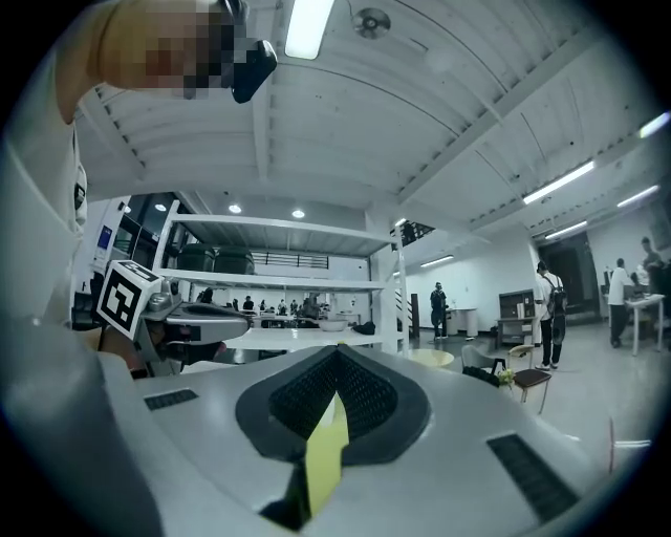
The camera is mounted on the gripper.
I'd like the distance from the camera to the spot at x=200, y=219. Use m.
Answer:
0.92 metres
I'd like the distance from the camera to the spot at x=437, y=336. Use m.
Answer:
3.61 metres
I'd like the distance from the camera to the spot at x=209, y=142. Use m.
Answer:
1.19 metres
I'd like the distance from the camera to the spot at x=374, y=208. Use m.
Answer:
2.03 metres
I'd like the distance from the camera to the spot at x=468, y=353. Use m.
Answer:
1.20 metres
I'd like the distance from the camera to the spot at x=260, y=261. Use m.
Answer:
7.02 metres
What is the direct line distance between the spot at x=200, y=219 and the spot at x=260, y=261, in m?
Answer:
6.62 metres
